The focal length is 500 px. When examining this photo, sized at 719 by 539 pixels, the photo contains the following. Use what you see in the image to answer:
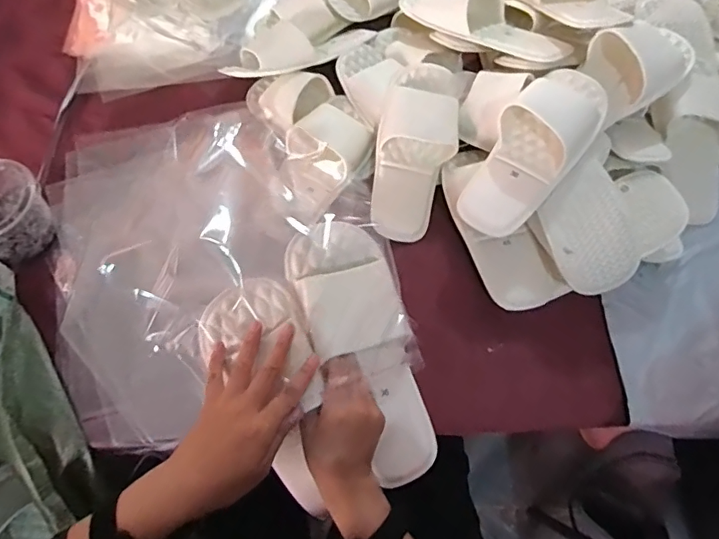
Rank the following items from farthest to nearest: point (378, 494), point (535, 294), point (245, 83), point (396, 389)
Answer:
point (245, 83)
point (535, 294)
point (396, 389)
point (378, 494)

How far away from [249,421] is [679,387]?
1.568ft

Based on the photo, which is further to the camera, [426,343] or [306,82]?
[306,82]

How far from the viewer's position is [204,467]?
398 mm

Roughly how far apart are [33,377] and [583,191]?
64.3 centimetres

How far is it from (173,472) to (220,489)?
4.0 cm

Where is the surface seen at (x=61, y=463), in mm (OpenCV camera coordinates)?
(-306, 200, 512)

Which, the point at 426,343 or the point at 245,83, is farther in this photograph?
the point at 245,83

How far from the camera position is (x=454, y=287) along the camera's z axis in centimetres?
60.6

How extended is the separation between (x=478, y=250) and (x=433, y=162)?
135 millimetres

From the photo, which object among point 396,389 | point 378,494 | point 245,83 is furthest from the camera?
point 245,83

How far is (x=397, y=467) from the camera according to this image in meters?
0.504

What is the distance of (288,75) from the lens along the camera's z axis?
69.0 centimetres

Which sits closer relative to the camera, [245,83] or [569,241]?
[569,241]

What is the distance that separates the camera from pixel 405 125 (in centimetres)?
63.1

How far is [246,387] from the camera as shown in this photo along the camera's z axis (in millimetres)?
441

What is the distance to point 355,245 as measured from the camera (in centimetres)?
52.7

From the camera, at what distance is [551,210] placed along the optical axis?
0.575 meters

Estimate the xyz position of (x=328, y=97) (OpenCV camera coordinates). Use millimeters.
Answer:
(-43, -239, 691)

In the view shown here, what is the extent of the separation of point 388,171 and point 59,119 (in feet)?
1.534

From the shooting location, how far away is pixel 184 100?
73.4 cm

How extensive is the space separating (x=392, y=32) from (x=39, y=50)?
531 millimetres

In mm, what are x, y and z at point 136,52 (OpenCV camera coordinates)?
(-340, -332, 761)
